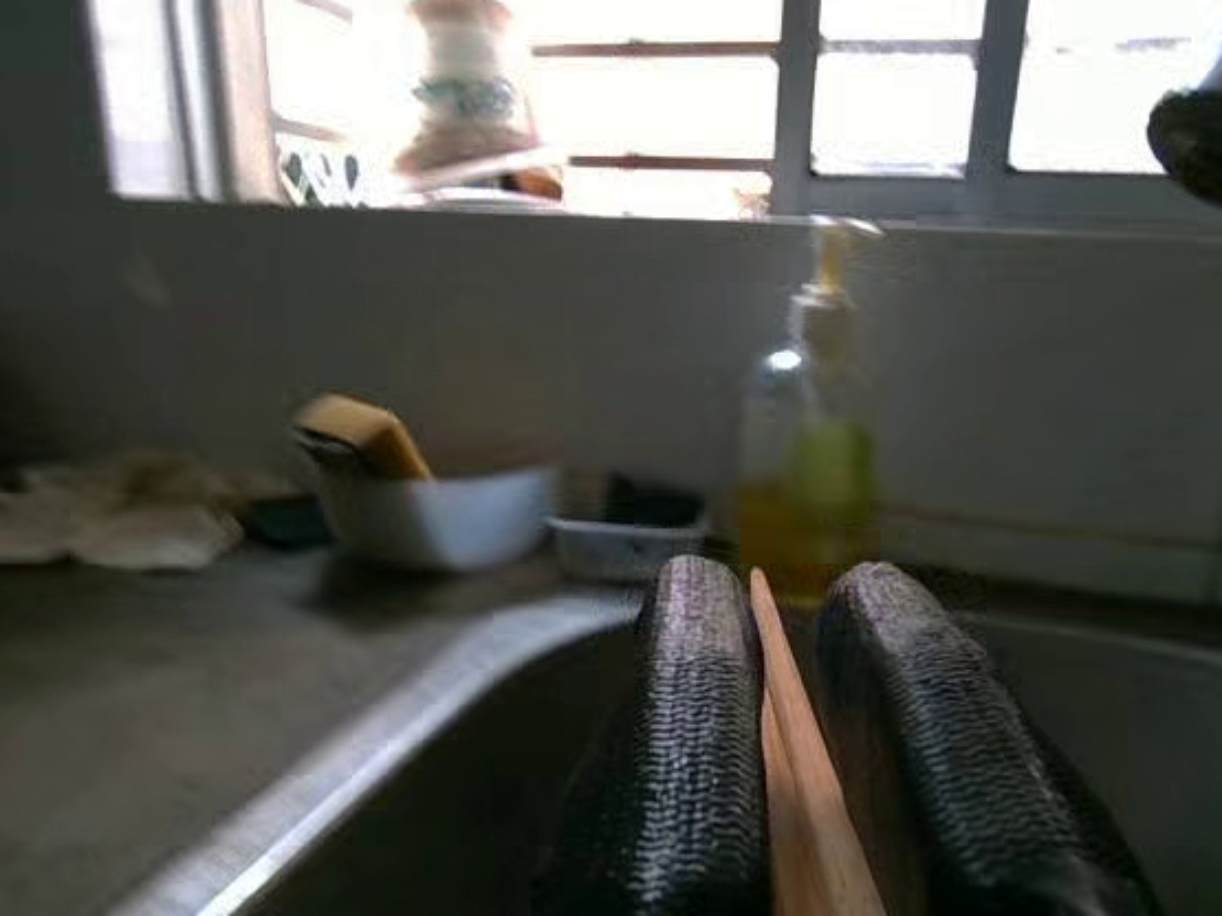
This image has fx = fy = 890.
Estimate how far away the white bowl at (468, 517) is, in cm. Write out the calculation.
Real size ≈ 11.6 cm
Edges: (329, 521), (545, 516)
Size in the image = √((545 - 329)² + (521 - 516)²) = 216 px
Distance = focal length × real size / size in the image = 890 × 11.6 / 216 = 47.8 cm
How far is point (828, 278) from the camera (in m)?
0.439
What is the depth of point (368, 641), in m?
0.398
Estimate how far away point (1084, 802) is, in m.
0.063
